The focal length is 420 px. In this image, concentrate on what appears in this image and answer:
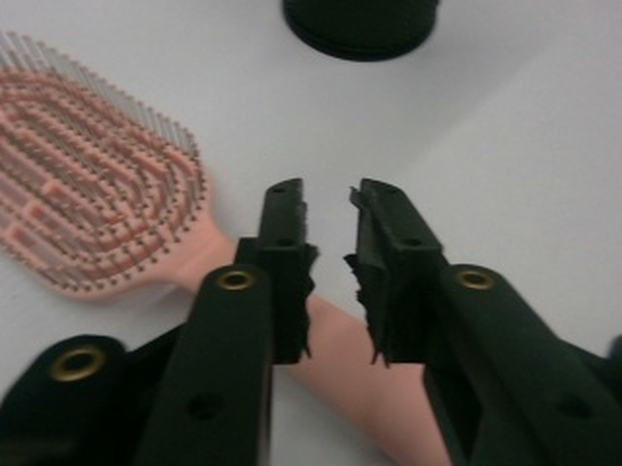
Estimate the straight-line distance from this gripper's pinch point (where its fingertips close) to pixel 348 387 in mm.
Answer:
43

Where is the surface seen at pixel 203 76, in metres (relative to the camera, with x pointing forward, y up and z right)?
(0.199, 0.074, -0.051)

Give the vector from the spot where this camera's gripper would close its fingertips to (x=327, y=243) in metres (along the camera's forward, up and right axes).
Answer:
(0.052, -0.002, -0.001)

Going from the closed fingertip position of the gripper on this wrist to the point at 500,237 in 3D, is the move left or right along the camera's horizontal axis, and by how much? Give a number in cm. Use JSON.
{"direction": "right", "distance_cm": 6.8}

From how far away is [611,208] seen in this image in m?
0.181

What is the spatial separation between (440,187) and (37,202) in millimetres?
159

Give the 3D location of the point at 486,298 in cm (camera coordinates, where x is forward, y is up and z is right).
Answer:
(7.0, -1.1, 2.9)

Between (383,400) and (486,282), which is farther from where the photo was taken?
(383,400)

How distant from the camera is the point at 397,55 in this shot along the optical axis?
0.213 meters

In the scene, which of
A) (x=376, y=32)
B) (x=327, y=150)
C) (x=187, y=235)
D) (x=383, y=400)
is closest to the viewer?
(x=383, y=400)

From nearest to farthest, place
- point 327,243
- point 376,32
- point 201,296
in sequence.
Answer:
point 201,296, point 327,243, point 376,32

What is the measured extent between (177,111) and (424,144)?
0.112 m

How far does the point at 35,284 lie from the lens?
0.149 meters

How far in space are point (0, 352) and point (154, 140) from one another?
3.66 inches

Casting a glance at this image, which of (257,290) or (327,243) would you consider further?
(327,243)

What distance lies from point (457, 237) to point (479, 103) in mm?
76

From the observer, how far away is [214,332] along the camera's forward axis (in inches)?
2.49

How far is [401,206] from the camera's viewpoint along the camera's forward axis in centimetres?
9.6

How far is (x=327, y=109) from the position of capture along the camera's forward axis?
0.195m

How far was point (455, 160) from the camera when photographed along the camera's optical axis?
187 mm

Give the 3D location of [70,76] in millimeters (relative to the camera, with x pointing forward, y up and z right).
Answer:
(191, 72, -110)

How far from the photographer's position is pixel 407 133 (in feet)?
0.629

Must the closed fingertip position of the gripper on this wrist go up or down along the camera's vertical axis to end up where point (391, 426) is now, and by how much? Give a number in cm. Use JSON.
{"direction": "down", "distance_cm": 5.1}

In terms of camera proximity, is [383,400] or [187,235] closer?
[383,400]

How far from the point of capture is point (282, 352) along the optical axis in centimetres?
8.4

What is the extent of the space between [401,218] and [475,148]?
118 mm
